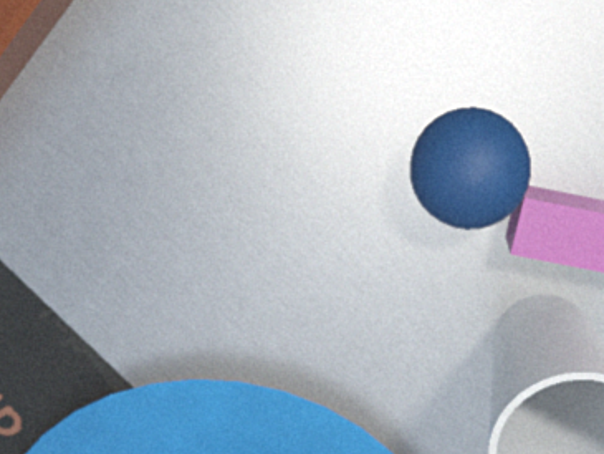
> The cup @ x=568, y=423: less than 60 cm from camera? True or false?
true
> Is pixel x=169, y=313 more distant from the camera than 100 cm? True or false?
false
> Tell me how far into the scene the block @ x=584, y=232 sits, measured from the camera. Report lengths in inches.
15.7 in
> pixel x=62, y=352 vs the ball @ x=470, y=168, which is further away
pixel x=62, y=352
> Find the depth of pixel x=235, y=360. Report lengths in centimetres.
47.5 cm
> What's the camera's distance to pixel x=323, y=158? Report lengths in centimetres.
43.6 cm
